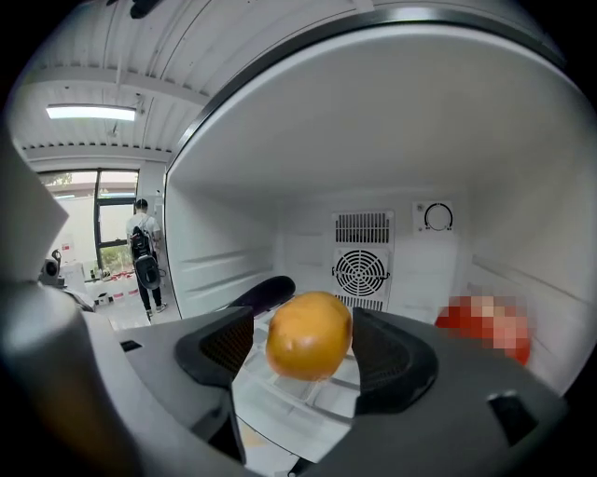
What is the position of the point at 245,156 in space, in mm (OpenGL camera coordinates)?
(-46, 71, -108)

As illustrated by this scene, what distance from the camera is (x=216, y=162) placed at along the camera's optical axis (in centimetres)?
11.2

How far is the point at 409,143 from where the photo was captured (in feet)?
0.248

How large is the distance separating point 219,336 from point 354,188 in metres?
0.217

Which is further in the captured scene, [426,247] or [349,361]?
[426,247]

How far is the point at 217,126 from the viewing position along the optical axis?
68mm

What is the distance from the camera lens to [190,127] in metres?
0.077

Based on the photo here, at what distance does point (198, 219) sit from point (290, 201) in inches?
6.44

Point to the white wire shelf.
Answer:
(279,410)

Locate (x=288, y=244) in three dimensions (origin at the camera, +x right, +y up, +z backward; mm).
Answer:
(-22, -13, -288)

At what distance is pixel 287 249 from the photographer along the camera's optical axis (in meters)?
0.290

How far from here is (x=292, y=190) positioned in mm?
207

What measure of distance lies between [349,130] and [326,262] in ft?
0.683

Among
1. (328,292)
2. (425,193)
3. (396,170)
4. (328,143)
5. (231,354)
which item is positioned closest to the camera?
(231,354)

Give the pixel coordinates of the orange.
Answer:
(309,347)

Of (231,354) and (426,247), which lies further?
(426,247)

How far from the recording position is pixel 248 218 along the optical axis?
23.4 cm

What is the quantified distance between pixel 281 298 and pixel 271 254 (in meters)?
0.106

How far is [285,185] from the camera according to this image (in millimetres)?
184
